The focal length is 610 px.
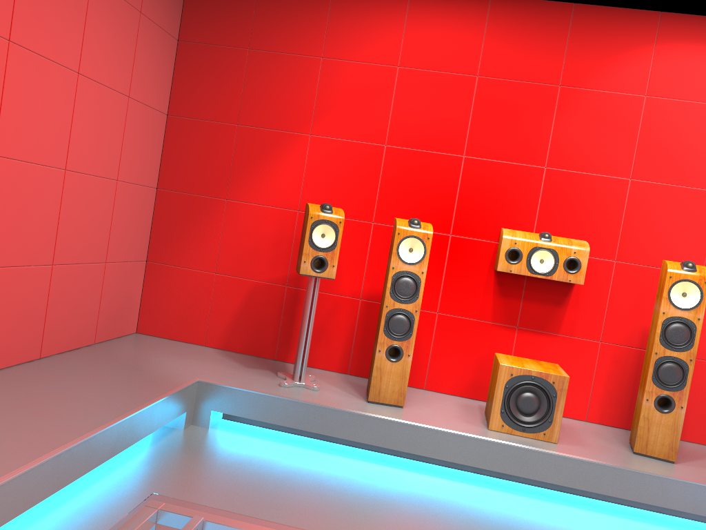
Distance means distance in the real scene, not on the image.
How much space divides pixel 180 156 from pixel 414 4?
1.82m

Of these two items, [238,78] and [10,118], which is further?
[238,78]

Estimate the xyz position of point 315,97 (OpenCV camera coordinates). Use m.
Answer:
(-0.24, -1.08, 3.96)

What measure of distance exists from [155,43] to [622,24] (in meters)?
2.86

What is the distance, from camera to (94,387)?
2.90 meters

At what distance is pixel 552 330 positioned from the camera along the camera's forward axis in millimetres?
3772

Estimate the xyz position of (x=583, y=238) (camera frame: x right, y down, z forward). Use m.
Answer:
(1.41, -0.16, 3.73)

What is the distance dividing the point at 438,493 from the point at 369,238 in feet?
5.38

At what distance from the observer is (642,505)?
3155 mm

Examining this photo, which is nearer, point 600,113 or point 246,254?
point 600,113

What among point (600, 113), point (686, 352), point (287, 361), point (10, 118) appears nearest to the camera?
point (10, 118)

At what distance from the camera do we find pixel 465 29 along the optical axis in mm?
3805

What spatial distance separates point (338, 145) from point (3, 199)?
6.43ft

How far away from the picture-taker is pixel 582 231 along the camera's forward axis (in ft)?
12.2

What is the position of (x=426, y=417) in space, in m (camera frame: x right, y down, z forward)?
(0.40, 0.82, 3.30)

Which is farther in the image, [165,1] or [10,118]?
[165,1]

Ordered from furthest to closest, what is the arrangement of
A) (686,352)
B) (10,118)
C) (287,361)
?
(287,361) → (686,352) → (10,118)

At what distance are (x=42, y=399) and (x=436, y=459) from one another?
1.97 meters

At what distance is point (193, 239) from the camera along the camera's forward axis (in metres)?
4.12

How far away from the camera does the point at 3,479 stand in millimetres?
1876

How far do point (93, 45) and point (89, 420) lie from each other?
1959 mm

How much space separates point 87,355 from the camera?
3.43 m

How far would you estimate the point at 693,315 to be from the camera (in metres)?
3.14
